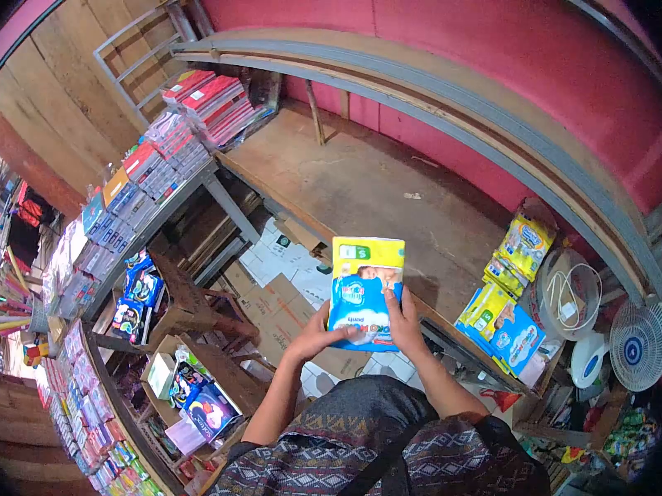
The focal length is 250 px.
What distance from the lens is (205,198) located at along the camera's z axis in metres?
1.519

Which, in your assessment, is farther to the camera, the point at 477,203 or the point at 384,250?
the point at 477,203

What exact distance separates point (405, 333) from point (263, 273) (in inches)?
52.16

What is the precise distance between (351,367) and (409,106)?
1.307 meters

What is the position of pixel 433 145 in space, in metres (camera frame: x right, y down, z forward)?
(0.403, -0.396, 0.871)

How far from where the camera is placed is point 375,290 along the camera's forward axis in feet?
1.478

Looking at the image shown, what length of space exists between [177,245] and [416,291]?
1593 millimetres

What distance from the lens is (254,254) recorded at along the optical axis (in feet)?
5.460

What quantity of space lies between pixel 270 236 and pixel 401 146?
3.635 feet

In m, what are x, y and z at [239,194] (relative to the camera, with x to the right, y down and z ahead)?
(-0.509, -0.302, 1.337)

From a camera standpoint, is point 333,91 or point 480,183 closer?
point 480,183

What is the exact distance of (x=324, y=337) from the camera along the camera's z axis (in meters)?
0.414

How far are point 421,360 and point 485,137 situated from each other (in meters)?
0.422

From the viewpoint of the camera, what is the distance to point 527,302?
0.539 m

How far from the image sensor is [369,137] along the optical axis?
0.964 metres

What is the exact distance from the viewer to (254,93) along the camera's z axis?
3.698ft

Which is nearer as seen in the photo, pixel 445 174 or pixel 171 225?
pixel 445 174

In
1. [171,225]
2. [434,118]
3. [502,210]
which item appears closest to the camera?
[434,118]

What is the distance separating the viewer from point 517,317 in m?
0.503

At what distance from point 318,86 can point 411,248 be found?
837 mm

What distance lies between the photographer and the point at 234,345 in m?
1.337

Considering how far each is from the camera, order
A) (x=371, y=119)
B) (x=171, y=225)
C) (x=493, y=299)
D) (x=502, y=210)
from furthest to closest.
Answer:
(x=171, y=225), (x=371, y=119), (x=502, y=210), (x=493, y=299)

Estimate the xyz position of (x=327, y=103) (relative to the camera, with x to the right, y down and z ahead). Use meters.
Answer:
(-0.011, -0.651, 1.011)
